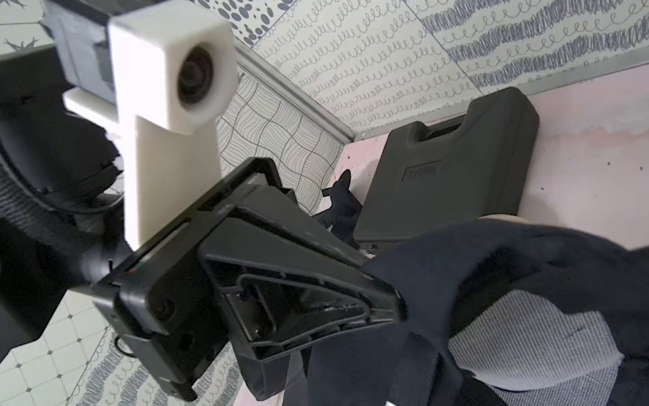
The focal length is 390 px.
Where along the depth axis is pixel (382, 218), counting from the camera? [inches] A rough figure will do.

21 in.

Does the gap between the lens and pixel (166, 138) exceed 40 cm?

No.

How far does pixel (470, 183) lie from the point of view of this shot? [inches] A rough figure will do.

16 in.

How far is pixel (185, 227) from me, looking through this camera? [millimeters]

167 mm.

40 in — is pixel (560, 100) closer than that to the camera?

Yes.

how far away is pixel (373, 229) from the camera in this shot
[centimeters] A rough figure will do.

53 cm.

